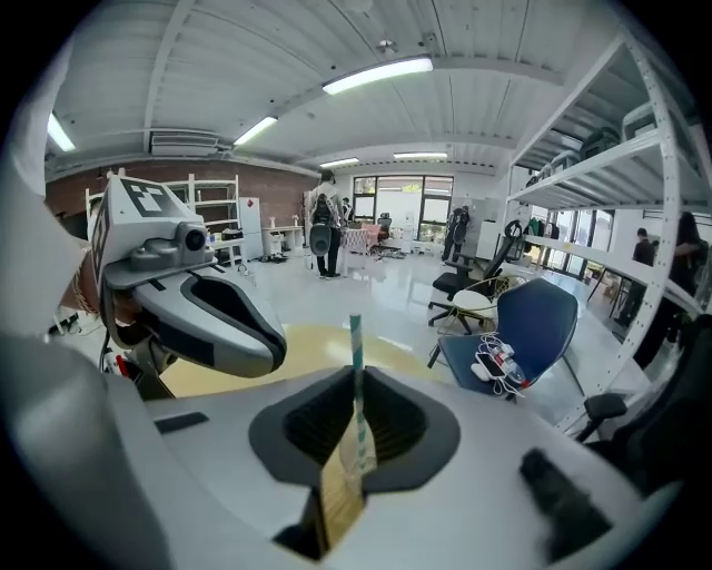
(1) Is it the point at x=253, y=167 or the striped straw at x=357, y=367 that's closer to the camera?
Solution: The striped straw at x=357, y=367 is closer.
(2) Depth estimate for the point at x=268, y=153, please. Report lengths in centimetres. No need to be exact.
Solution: 358 centimetres or so.
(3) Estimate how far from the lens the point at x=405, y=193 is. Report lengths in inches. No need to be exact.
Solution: Depth: 191 inches.
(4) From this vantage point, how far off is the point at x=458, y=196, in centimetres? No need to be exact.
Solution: The camera is 410 centimetres from the point at x=458, y=196.
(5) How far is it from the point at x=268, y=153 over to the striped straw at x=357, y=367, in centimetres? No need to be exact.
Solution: Approximately 558 centimetres.
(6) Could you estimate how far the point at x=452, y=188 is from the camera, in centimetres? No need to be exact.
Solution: Close to 418 centimetres.
